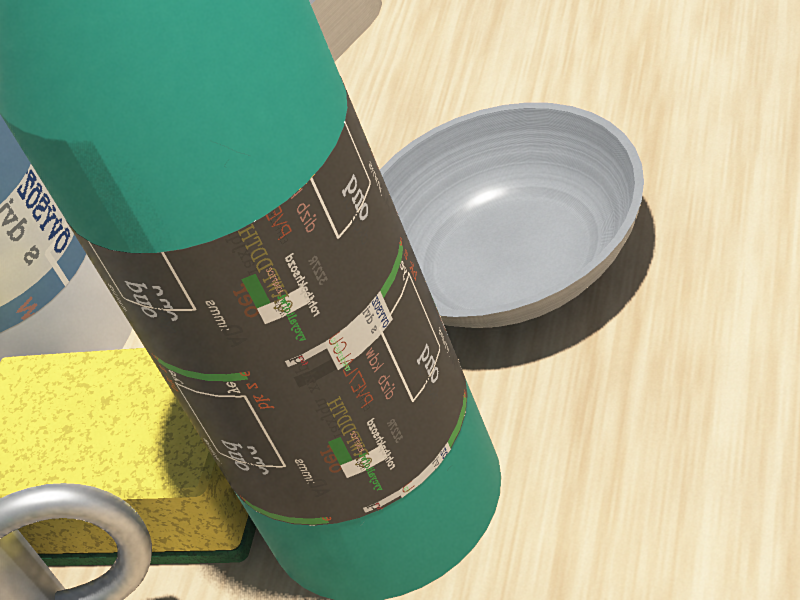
- Roughly how far is the surface at (188, 514) from the bowl at (515, 208) in the actual scene?
- approx. 16.5 centimetres
- Range to the surface at (188, 514)?
- approx. 47.1 centimetres
- What distance is the bowl at (515, 208) from the camera at?
- approx. 55.5 centimetres
- Which has the lower depth value, the surface at (573, 480) or the surface at (222, 133)?
- the surface at (222, 133)
- Does the surface at (65, 248) sit beyond the 35 centimetres mark from the camera?
- yes
